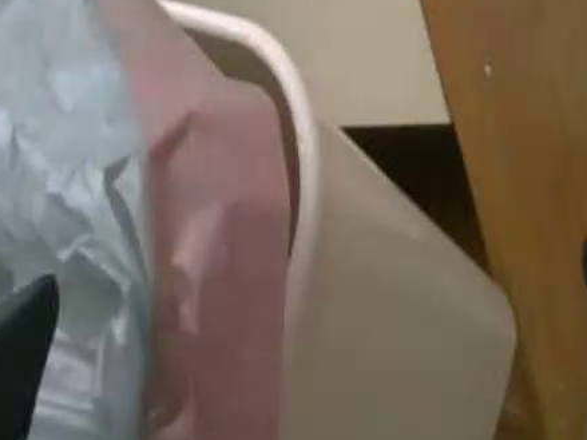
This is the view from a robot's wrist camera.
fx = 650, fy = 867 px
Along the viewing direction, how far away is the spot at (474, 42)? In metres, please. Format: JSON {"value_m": 0.407}
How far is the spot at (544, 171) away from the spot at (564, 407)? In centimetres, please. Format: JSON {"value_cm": 15.4}
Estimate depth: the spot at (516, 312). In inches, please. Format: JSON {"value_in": 18.8}
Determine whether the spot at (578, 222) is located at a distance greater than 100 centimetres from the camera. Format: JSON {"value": false}
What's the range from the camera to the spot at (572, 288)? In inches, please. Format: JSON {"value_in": 21.2}
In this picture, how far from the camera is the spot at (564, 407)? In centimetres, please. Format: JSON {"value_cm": 54.0}
